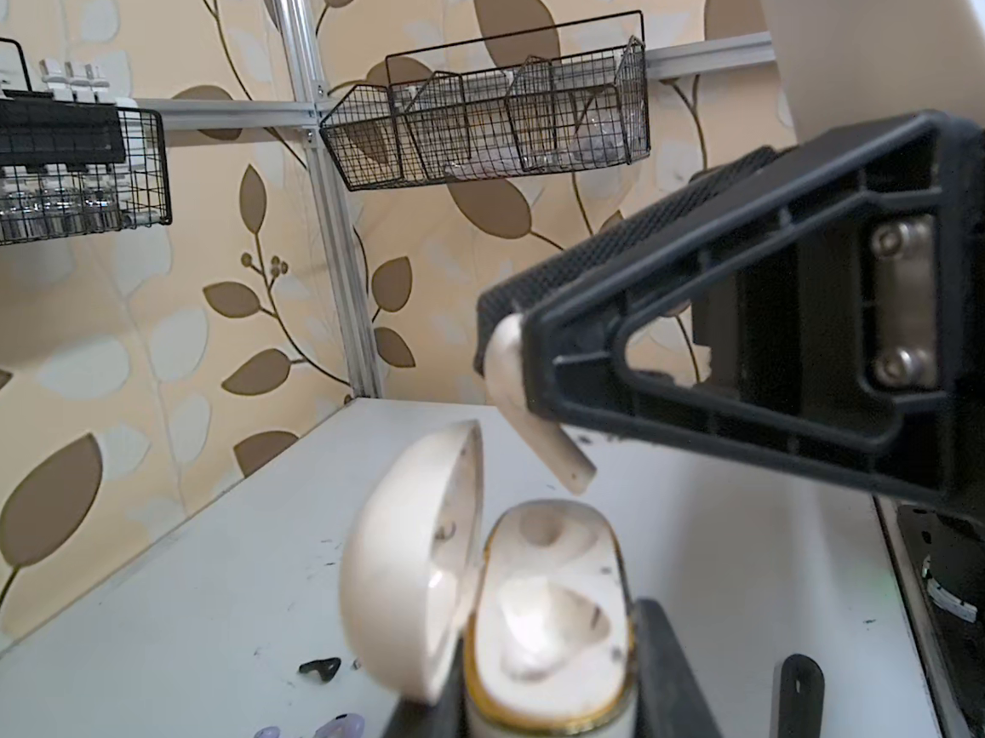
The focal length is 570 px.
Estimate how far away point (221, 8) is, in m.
0.722
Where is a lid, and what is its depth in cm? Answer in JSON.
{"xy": [409, 569], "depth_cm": 6.7}
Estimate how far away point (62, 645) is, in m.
0.481
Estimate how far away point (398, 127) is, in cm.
77.0
